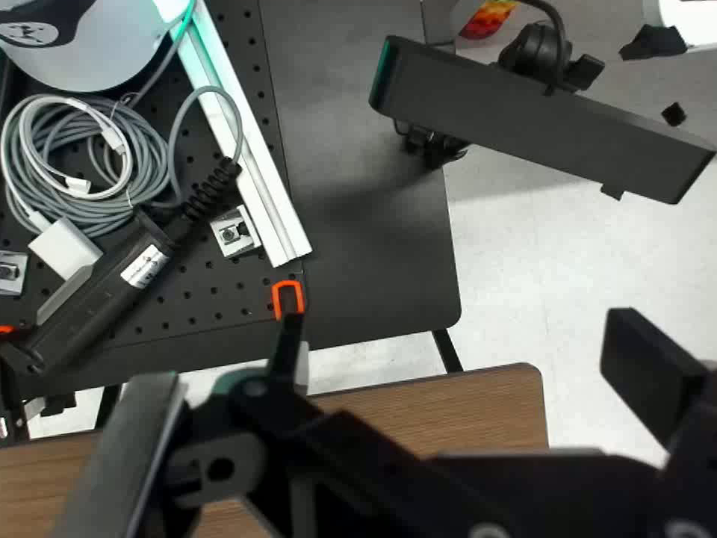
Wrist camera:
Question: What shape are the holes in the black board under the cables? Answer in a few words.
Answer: Small and round.

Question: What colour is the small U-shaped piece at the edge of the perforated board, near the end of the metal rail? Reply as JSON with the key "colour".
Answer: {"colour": "orange"}

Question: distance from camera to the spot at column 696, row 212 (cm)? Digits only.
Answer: 138.6

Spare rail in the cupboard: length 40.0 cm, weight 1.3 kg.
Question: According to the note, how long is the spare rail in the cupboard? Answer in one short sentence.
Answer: The spare rail is 40.0 cm long.

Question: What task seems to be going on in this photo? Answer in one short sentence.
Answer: No clear task is under way; the gripper is just held above a workbench area.

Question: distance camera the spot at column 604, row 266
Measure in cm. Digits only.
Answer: 137.5

